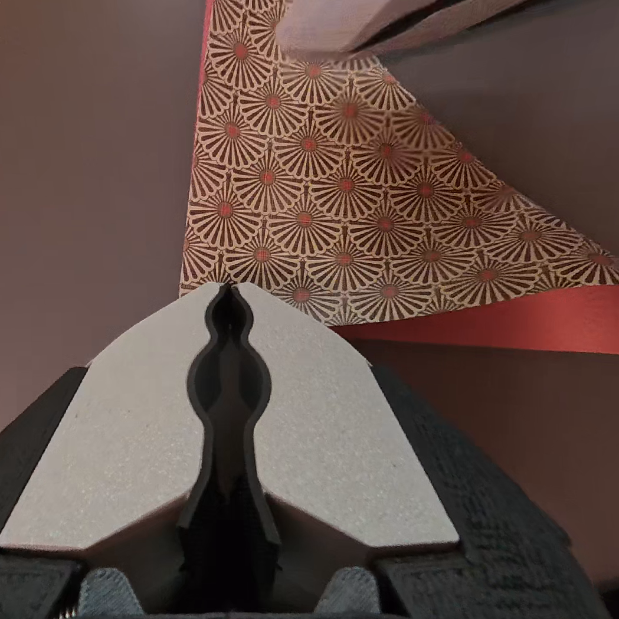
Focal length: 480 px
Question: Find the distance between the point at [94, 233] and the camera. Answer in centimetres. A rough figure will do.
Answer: 14 cm

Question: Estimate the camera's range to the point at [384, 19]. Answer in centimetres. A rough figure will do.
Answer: 13 cm

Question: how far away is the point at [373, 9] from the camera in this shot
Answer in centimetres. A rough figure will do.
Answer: 13 cm

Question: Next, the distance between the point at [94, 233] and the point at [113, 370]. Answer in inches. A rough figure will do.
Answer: 3 in

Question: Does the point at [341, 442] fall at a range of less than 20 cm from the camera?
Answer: yes

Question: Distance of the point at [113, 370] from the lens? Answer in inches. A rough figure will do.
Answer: 3 in

